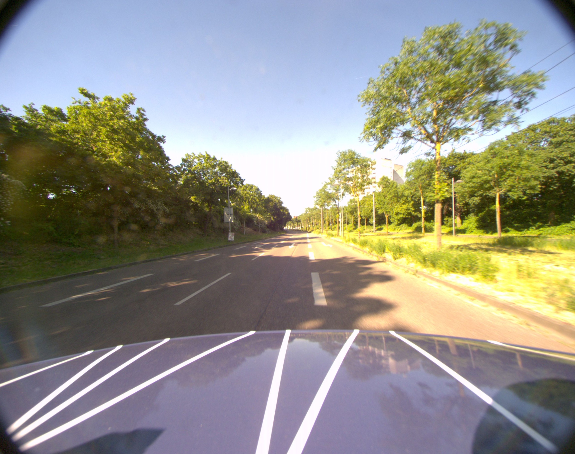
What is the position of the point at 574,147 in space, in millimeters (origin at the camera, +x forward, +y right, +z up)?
(17253, 24434, 6944)

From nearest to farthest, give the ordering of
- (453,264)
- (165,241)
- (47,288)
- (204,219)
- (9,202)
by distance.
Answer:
(453,264) → (47,288) → (9,202) → (165,241) → (204,219)

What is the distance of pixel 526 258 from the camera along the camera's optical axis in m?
8.49

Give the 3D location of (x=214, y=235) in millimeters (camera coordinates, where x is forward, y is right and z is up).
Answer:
(24120, -8857, -780)

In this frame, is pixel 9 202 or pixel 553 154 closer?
pixel 9 202

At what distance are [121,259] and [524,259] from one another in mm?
19103

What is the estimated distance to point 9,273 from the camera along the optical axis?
761 cm

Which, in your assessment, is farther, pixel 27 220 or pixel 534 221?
pixel 534 221

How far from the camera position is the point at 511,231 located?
25.4m

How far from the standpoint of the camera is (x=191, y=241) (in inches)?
771

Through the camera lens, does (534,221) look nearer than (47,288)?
No

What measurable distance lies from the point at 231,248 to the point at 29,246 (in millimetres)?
11240

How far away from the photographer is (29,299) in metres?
5.55

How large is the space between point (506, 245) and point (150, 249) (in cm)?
2378

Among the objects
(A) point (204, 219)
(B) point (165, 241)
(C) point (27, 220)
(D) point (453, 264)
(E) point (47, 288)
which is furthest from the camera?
(A) point (204, 219)

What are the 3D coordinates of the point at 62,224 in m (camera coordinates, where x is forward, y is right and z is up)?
(11.05, -12.40, 0.27)

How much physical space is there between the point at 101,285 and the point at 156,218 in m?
13.2

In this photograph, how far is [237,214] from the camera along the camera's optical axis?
1327 inches

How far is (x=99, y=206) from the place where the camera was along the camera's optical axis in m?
14.2

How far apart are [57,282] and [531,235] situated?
39.1m

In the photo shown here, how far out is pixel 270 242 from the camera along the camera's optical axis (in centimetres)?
2416

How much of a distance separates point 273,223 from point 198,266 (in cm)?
5130

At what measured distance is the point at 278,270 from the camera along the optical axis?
26.7 ft
